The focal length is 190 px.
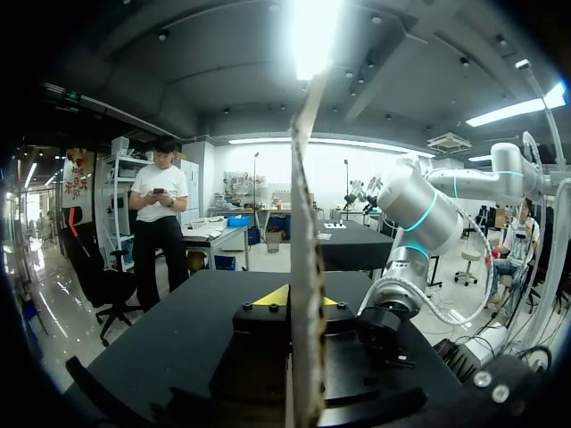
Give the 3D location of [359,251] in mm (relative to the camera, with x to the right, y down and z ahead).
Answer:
(424, 205, 1167)

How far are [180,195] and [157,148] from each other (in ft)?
1.451

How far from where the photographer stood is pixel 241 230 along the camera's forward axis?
194.9 cm

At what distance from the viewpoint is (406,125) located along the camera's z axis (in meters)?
4.148

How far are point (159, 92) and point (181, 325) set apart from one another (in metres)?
3.757

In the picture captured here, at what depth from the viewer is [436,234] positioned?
276 millimetres

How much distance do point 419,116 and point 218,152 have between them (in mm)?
5570

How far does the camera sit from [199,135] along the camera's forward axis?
3963mm

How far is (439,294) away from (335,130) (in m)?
4.144

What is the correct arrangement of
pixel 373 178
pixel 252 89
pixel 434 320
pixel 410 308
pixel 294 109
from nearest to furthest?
pixel 410 308 < pixel 434 320 < pixel 373 178 < pixel 252 89 < pixel 294 109

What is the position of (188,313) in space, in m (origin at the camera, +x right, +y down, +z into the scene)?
(-0.285, 0.251, 0.403)

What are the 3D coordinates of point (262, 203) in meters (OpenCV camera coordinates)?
(-0.796, -0.427, 4.706)

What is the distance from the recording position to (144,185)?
106.5 centimetres

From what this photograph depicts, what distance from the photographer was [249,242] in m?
3.966

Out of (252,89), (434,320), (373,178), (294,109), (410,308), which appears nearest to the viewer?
(410,308)

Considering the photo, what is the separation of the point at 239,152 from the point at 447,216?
16.838 feet

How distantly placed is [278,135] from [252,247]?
9.072ft

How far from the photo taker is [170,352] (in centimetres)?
24.9

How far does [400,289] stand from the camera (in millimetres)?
268

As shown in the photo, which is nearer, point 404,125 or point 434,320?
point 434,320

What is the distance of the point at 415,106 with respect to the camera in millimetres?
3115

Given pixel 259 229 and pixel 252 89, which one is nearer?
pixel 252 89
